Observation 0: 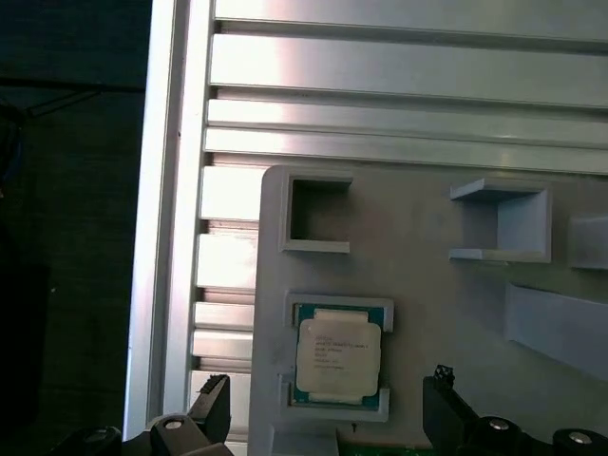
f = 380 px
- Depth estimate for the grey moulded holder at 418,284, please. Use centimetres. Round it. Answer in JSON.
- {"answer_cm": 21}
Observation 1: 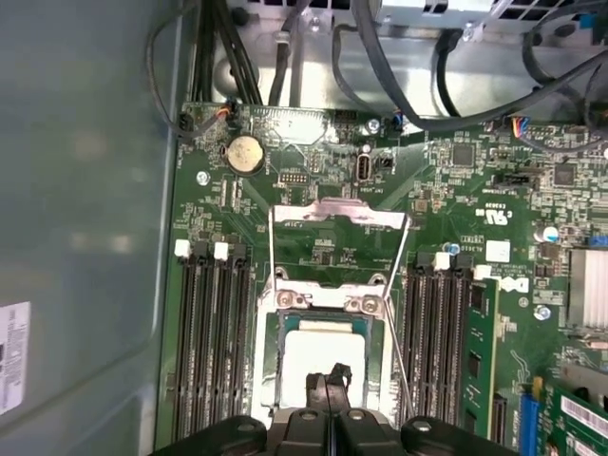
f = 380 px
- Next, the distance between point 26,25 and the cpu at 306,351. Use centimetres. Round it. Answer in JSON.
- {"answer_cm": 17}
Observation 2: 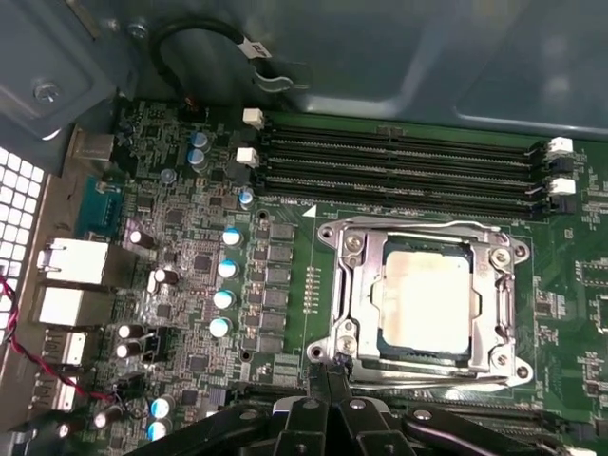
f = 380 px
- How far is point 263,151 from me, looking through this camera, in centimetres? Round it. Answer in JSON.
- {"answer_cm": 19}
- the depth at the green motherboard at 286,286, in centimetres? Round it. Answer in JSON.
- {"answer_cm": 18}
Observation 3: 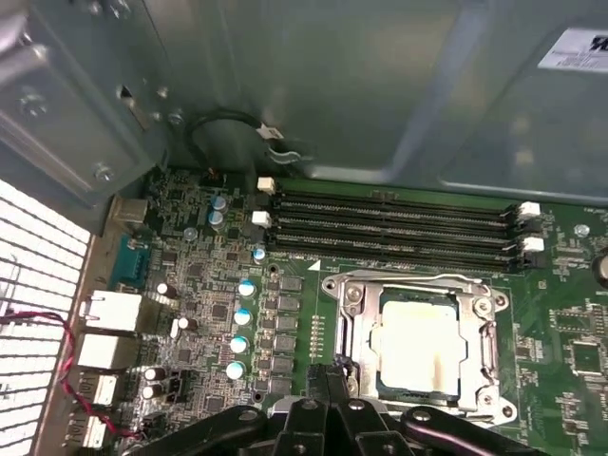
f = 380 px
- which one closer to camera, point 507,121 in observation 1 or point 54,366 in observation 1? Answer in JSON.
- {"answer": "point 54,366 in observation 1"}
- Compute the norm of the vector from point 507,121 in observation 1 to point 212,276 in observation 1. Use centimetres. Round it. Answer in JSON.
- {"answer_cm": 18}
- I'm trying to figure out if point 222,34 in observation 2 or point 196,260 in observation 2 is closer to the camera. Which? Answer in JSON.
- {"answer": "point 222,34 in observation 2"}
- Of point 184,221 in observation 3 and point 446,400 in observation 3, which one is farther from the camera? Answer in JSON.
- {"answer": "point 184,221 in observation 3"}
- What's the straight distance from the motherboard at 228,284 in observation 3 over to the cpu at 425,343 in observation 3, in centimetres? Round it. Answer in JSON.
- {"answer_cm": 11}
